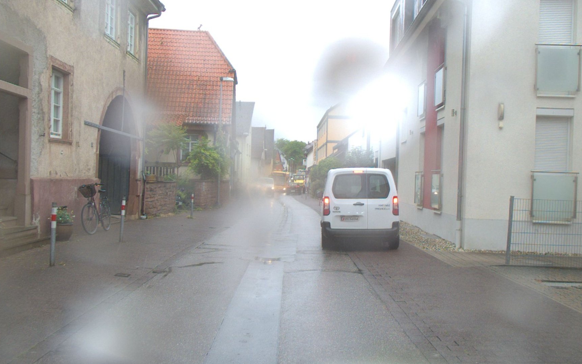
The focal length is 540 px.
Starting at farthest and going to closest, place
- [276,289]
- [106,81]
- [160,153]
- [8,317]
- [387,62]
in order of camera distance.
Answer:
[160,153], [387,62], [106,81], [276,289], [8,317]

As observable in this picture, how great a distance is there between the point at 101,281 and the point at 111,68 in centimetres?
926

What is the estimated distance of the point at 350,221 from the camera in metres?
12.0

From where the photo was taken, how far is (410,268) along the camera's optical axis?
952 centimetres

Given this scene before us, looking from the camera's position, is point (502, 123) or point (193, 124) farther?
point (193, 124)

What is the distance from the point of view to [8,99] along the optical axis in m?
10.9

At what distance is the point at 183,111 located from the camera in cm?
2943

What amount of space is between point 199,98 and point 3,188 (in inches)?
784

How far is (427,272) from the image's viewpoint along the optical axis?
8962 mm

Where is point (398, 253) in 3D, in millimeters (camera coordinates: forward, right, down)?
(11499, 2282, 1440)

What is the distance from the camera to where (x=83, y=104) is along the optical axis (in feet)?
44.0

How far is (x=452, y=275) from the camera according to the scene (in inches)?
346

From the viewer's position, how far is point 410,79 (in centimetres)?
2110

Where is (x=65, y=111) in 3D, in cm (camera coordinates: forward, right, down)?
(1269, -525, -156)

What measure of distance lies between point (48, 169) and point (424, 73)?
12481 millimetres

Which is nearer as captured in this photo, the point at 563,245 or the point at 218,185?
the point at 563,245

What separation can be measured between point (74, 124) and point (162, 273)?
19.7 feet

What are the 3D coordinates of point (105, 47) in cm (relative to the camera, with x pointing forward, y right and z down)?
(1494, -508, -351)

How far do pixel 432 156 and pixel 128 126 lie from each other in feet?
33.2

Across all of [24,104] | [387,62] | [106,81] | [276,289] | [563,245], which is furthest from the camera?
[387,62]

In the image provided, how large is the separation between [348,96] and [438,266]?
55214mm

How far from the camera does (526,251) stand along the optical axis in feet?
41.1

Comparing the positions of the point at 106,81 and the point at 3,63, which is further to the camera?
the point at 106,81
